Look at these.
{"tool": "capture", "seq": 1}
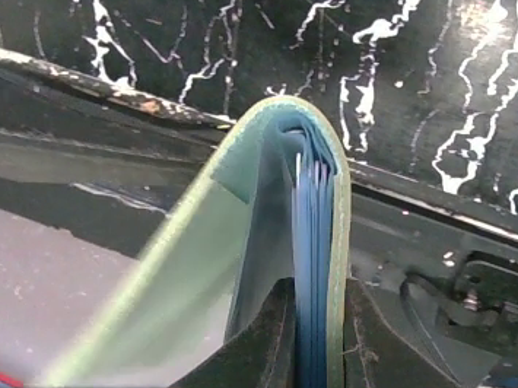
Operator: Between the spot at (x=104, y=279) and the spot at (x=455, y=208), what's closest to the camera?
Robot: The closer one is the spot at (x=455, y=208).
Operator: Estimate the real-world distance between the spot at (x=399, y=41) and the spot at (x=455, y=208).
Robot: My estimate is 10.4 cm.
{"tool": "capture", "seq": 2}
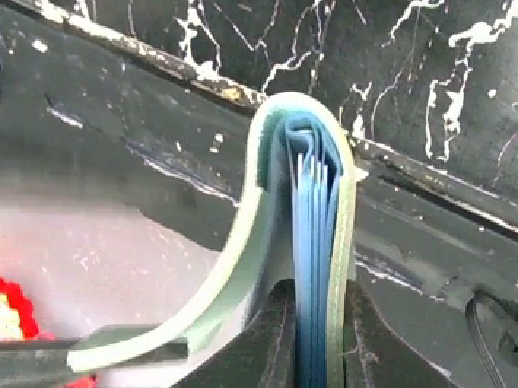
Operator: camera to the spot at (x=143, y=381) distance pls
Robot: The camera is 55.5 cm from the spot at (x=143, y=381).
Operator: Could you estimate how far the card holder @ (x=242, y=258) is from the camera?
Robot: The depth is 12.8 cm.
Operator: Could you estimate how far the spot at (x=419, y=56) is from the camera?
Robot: 28.6 cm, roughly.
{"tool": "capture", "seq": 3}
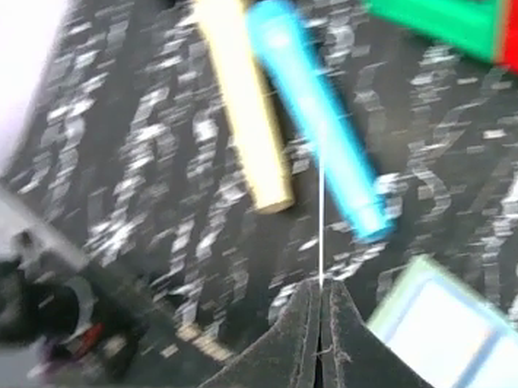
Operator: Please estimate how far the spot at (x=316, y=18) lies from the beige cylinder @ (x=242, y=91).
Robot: Best guess: 9.4 cm.
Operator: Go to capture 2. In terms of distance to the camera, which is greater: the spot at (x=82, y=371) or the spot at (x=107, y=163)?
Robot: the spot at (x=107, y=163)
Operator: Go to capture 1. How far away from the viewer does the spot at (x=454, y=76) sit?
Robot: Estimated at 28.6 cm.
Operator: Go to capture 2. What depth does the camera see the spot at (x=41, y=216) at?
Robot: That's 52.7 cm.
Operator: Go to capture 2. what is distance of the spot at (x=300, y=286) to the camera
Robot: It's about 11.6 cm away.
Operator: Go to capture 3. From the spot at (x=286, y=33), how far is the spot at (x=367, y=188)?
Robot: roughly 15.6 cm
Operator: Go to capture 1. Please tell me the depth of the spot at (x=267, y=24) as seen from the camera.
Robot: Estimated at 30.9 cm.
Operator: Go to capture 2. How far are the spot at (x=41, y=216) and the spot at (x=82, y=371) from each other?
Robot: roughly 42.1 cm
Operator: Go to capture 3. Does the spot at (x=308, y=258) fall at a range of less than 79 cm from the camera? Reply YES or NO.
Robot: YES.
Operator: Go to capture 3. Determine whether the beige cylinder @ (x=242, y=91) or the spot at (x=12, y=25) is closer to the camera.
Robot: The beige cylinder @ (x=242, y=91) sits closer.
